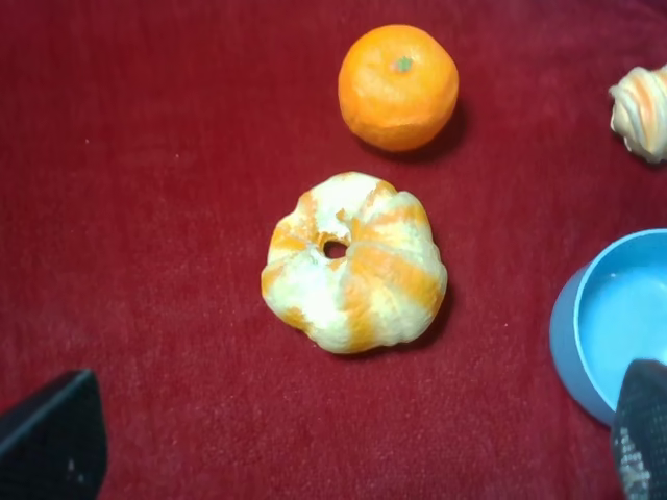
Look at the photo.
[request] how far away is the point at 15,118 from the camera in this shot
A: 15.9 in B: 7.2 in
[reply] A: 15.9 in
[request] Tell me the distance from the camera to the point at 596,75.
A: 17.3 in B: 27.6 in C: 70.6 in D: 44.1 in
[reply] A: 17.3 in
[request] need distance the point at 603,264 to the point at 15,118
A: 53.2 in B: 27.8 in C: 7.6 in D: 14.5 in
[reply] D: 14.5 in
